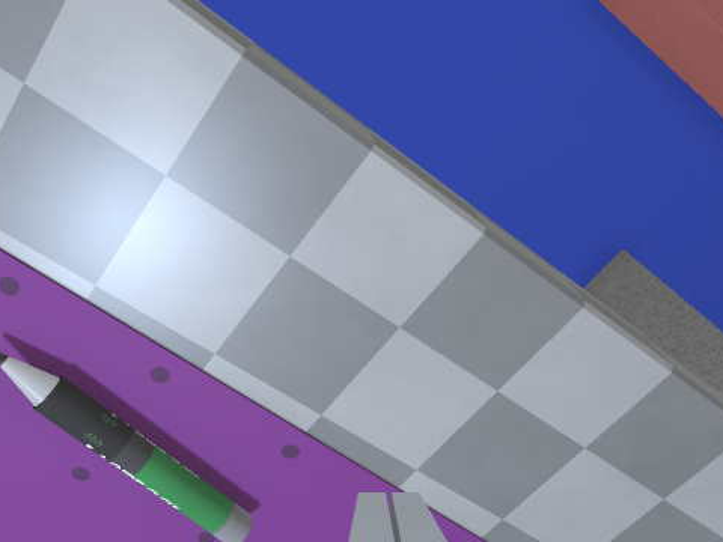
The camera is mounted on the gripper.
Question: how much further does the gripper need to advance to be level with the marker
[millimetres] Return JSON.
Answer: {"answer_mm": 96}

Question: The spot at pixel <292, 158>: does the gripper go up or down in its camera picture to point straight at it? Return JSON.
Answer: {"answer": "up"}

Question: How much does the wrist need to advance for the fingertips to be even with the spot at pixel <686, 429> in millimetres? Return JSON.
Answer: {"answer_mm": 113}

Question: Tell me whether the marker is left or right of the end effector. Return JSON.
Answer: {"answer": "left"}

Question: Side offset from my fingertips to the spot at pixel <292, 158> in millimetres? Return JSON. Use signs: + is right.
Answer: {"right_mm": -19}

